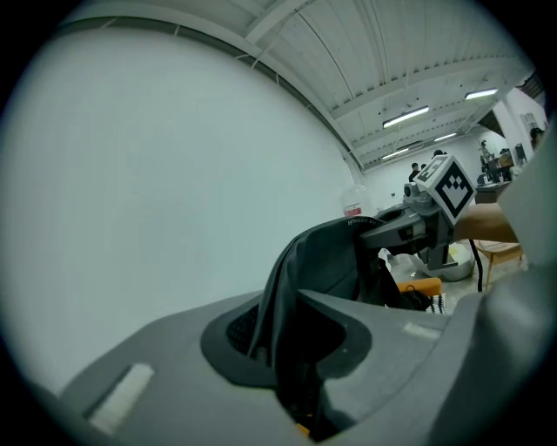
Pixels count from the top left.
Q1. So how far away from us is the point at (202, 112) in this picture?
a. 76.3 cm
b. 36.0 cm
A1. b

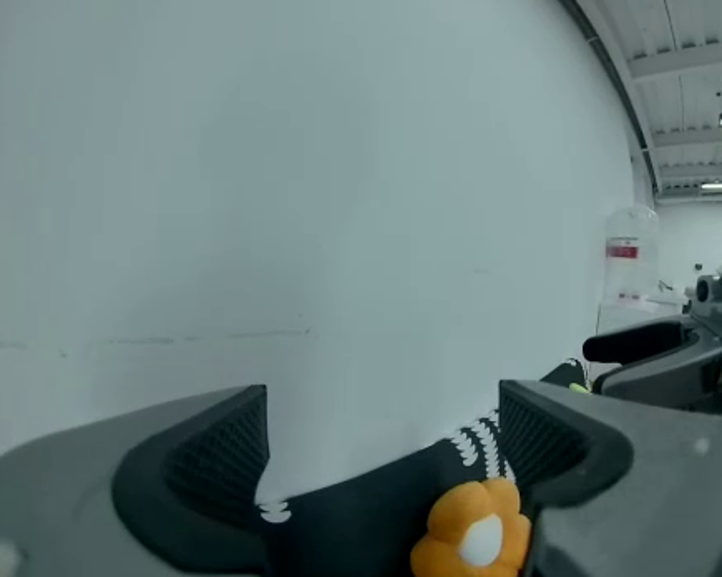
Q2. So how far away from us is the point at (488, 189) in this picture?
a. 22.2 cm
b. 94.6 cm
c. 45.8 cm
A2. c

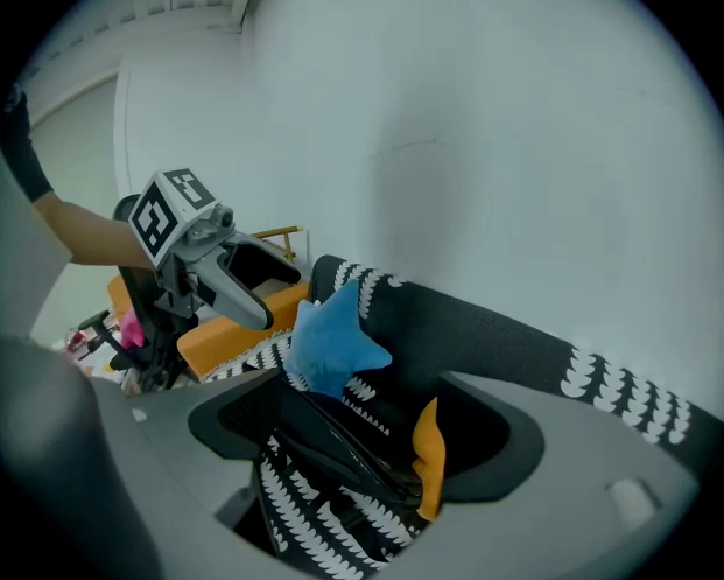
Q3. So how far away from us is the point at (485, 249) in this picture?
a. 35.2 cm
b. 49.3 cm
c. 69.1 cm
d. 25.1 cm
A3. d

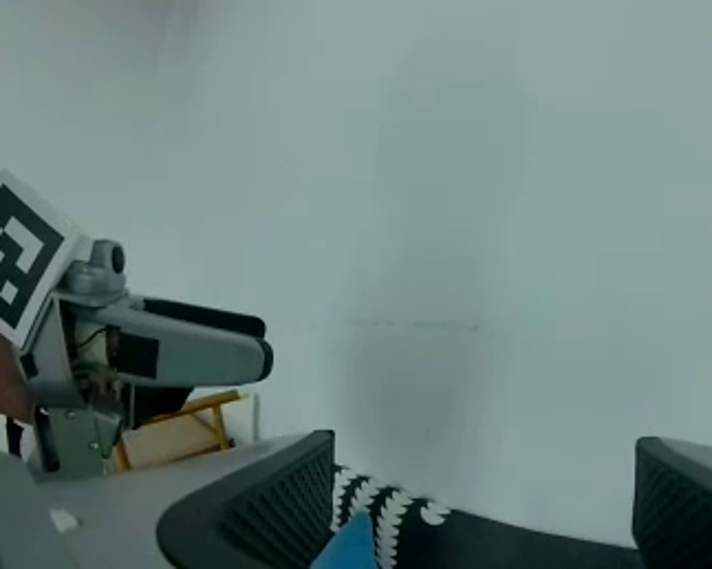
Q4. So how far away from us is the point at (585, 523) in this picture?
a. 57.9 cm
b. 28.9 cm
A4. b

